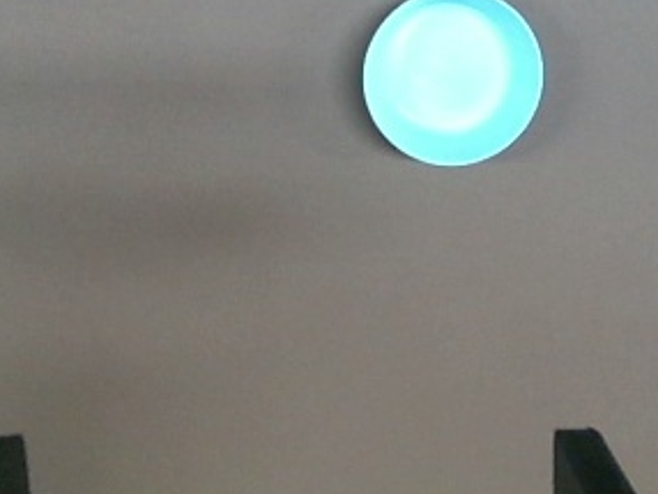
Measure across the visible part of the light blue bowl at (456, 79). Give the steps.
Actual size ≈ 12.5 cm
Edges: (362, 76), (544, 76)
Size in pixels = 544 − 362 = 182 px
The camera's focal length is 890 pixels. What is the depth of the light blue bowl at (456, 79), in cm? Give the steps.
Distance = focal length × actual size ÷ size in pixels = 890 × 12.5 ÷ 182 = 61.1 cm
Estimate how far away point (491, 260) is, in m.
0.669
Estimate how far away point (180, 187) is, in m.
0.656
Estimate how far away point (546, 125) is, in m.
0.647
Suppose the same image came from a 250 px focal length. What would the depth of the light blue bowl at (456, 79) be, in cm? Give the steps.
Distance = focal length × actual size ÷ size in pixels = 250 × 12.5 ÷ 182 = 17.2 cm
